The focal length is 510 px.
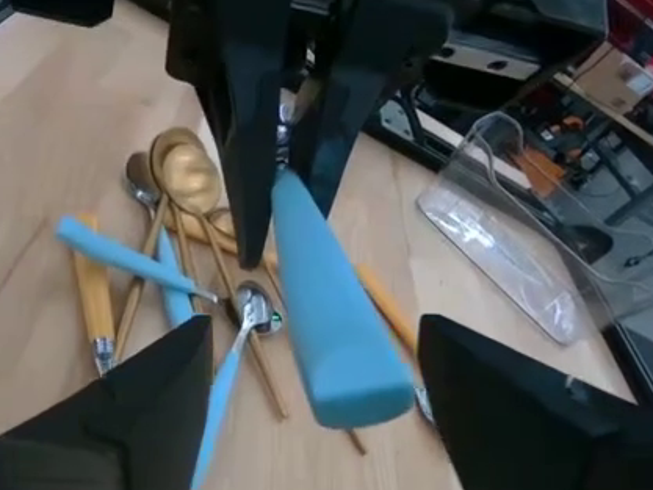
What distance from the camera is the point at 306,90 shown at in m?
0.167

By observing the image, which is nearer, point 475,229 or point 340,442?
point 340,442

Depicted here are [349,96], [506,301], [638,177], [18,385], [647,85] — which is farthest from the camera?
[638,177]

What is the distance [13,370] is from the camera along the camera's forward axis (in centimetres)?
22.6

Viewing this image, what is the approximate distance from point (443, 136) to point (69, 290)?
1.970 feet

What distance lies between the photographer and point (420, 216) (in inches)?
23.22

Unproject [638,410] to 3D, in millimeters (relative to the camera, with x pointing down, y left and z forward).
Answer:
(22, -40, 70)

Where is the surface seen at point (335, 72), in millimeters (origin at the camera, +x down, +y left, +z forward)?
(-49, -2, 144)

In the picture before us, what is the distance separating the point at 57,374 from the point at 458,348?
219 millimetres

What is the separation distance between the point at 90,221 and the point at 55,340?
8.8cm

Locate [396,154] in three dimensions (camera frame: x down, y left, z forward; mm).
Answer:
(-118, -89, 672)

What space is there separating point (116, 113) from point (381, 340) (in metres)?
0.392

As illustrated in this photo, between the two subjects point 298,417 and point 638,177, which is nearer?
point 298,417

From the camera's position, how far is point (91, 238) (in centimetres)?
26.9

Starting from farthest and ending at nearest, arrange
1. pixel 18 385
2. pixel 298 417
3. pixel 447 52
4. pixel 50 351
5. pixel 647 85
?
pixel 647 85 > pixel 298 417 > pixel 50 351 > pixel 18 385 > pixel 447 52

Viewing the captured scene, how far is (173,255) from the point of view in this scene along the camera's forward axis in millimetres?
320

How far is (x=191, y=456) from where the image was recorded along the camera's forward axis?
8.6 cm

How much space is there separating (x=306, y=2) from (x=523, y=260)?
54.6 cm

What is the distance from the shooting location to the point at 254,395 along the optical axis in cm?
29.9

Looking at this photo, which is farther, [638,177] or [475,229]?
[638,177]

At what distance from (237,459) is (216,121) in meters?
0.189

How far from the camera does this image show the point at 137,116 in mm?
413

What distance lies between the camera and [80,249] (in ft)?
0.877
